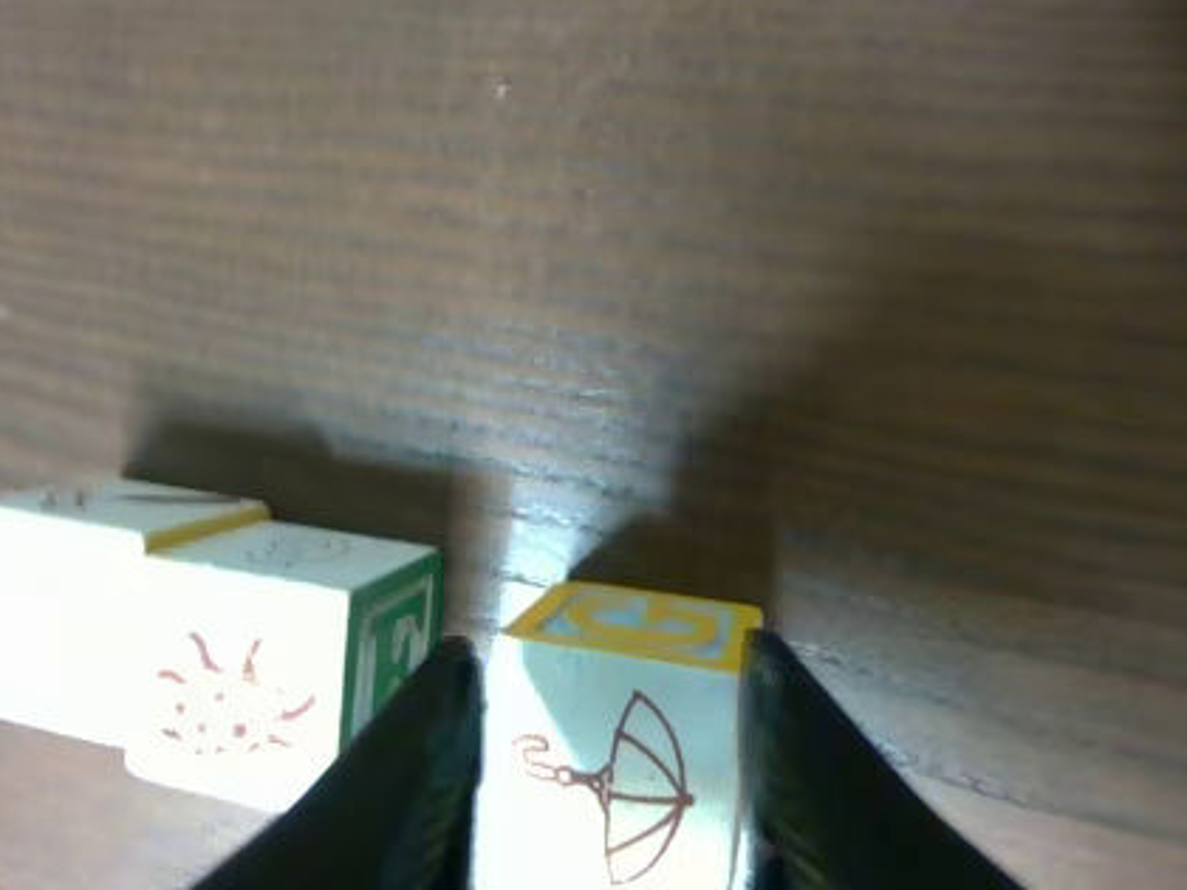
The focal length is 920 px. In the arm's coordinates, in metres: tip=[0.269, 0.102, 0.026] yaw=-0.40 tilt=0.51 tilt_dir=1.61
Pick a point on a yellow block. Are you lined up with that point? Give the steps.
Yellow block: at (617, 620)
Spot straight below the gripper: (599, 702)
Gap right in the picture ≈ -0.001 m
Gap up in the picture ≈ 0.006 m
Picture right, in the arm's axes = (cos(yaw), sin(yaw)) = (cos(-0.40), sin(-0.40)) = (0.921, -0.389)
Picture up, in the arm's axes = (-sin(yaw), cos(yaw)) = (0.389, 0.921)
Move = gap right × picture right + gap up × picture up = -0.001 × (0.921, -0.389) + 0.006 × (0.389, 0.921) = (0.001, 0.006) m
Goal = tip + move = (0.269, 0.102) + (0.001, 0.006) = (0.270, 0.108) m
Distance to move = √(0.001² + 0.006²) = 0.006 m
Lined up (within 0.02 m)? 0.006 < 0.02, so yes
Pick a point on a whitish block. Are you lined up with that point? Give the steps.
Whitish block: at (292, 617)
Spot straight below the gripper: (599, 702)
Gap right in the picture ≈ -0.040 m
Gap up in the picture ≈ 0.006 m
Picture right, in the arm's axes = (cos(yaw), sin(yaw)) = (cos(-0.40), sin(-0.40)) = (0.921, -0.389)
Picture up, in the arm's axes = (-sin(yaw), cos(yaw)) = (0.389, 0.921)
Move = gap right × picture right + gap up × picture up = -0.040 × (0.921, -0.389) + 0.006 × (0.389, 0.921) = (-0.035, 0.021) m
Goal = tip + move = (0.269, 0.102) + (-0.035, 0.021) = (0.234, 0.123) m
Distance to move = √((-0.035)² + 0.021²) = 0.041 m
Lined up (within 0.02 m)? 0.041 ≥ 0.02, so no
